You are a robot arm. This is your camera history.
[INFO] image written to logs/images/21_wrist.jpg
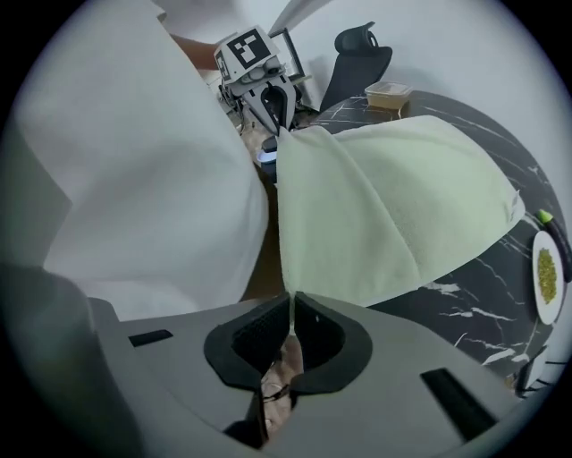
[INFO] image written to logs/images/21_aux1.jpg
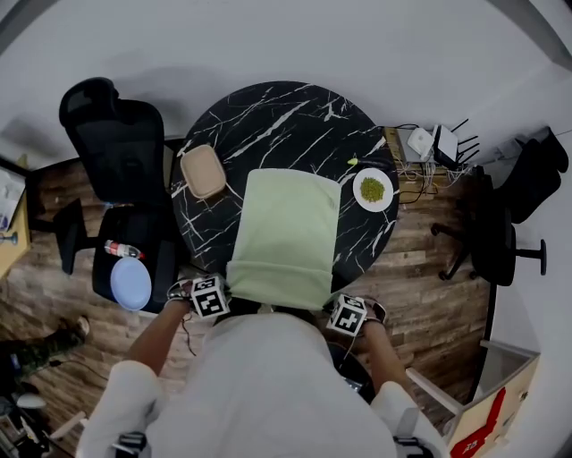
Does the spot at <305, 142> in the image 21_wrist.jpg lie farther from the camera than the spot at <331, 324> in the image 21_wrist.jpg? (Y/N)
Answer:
Y
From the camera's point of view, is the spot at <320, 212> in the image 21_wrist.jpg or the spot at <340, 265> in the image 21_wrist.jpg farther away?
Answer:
the spot at <320, 212> in the image 21_wrist.jpg
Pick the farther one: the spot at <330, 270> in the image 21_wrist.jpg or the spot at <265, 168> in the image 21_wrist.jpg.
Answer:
the spot at <265, 168> in the image 21_wrist.jpg
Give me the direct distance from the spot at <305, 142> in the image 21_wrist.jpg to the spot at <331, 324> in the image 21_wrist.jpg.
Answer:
9.9 inches
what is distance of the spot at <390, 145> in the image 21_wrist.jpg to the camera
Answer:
7.3 inches
